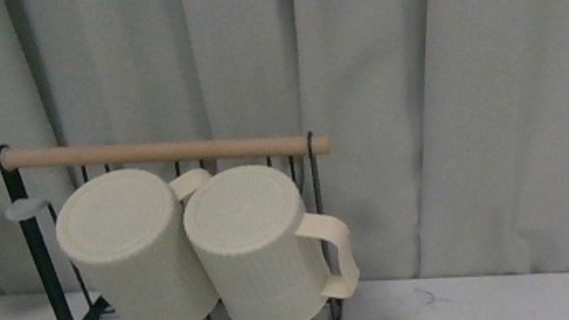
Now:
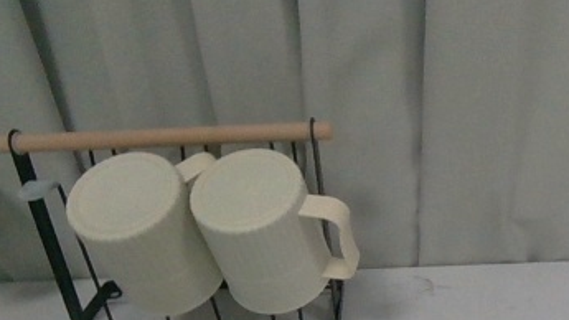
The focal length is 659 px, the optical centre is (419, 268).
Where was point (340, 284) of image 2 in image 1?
[339, 301]
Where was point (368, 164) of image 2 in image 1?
[368, 175]
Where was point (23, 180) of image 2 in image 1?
[13, 198]
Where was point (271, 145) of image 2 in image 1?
[268, 161]
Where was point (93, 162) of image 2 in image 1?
[85, 178]
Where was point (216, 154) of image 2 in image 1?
[212, 170]
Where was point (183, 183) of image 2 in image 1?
[177, 202]
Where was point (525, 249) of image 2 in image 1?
[528, 261]
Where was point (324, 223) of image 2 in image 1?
[322, 243]
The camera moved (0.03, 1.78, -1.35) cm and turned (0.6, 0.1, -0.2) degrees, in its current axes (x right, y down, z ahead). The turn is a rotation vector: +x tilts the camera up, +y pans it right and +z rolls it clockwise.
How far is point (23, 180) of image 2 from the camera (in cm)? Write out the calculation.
Match in image 1: (13, 198)
Lens distortion: small
Corrected for the turn = (13, 198) rotated by (-0.6, -0.1, 0.2) degrees = (12, 203)
Shift in y = 203 - 180 = 23 px
Pixels from centre = 203 - 268 = -65 px
Depth = (focal length * move down - pixels from centre * move ahead) / shift = (659 * 1.78 - (-65) * (-1.35)) / 23 = (1173.02 - 87.75) / 23 = 1085.27 / 23 = 47.2 cm
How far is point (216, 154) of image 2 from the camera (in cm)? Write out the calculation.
Match in image 1: (212, 170)
Lens distortion: small
Corrected for the turn = (212, 170) rotated by (-0.6, -0.1, 0.2) degrees = (211, 176)
Shift in y = 176 - 154 = 22 px
Pixels from centre = 176 - 268 = -92 px
Depth = (focal length * move down - pixels from centre * move ahead) / shift = (659 * 1.78 - (-92) * (-1.35)) / 22 = (1173.02 - 124.2) / 22 = 1048.82 / 22 = 47.7 cm
